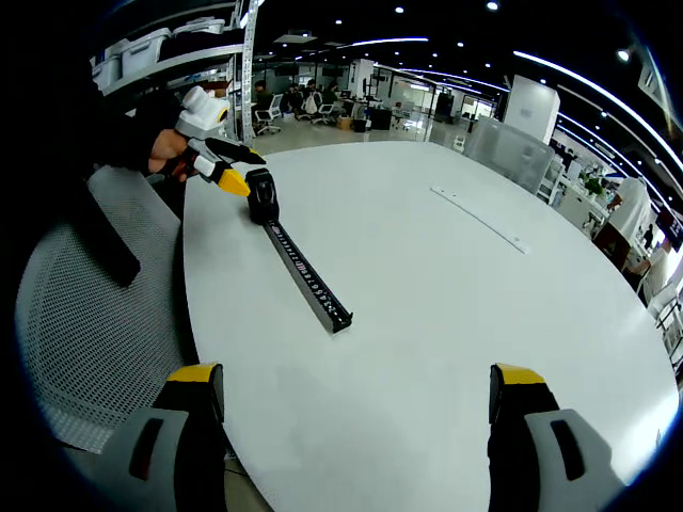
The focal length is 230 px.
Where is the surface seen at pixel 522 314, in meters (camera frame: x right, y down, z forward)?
(0.274, 0.084, 0.279)

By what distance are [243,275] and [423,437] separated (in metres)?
0.294

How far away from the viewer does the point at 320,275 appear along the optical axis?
0.304 metres

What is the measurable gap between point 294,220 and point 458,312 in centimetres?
30.9

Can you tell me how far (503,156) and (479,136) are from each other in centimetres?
18.6

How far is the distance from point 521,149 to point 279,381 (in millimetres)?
1253

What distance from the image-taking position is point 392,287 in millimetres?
299

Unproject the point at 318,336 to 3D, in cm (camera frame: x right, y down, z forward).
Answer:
(-3.5, 8.2, 23.8)

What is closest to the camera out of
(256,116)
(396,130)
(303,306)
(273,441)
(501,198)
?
(273,441)

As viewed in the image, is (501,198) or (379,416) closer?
(379,416)

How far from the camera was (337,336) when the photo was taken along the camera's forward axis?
0.240 meters

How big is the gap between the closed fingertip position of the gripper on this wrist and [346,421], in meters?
0.099

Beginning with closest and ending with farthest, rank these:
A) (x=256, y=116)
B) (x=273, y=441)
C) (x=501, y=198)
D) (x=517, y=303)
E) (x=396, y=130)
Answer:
(x=273, y=441) < (x=517, y=303) < (x=501, y=198) < (x=256, y=116) < (x=396, y=130)

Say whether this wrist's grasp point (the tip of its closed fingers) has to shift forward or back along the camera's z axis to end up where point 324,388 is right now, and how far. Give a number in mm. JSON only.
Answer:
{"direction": "forward", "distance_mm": 70}

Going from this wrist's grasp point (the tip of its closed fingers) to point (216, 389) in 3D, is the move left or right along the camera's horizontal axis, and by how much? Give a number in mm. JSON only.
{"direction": "left", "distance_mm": 66}

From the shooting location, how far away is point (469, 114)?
4.464m

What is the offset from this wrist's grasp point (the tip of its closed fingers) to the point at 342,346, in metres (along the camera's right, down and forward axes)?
(-0.013, 0.029, 0.107)

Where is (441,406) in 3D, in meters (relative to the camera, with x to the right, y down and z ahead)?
(0.093, 0.149, 0.185)

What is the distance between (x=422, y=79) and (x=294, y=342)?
694.9 cm

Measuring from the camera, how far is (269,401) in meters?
0.177

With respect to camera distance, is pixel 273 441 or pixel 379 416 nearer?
pixel 273 441

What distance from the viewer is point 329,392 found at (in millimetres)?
193

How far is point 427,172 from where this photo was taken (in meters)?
0.669

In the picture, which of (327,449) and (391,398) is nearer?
(327,449)

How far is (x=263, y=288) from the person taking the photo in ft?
0.910

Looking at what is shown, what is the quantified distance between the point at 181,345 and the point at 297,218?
28.6 centimetres

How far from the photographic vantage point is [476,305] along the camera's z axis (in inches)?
11.32
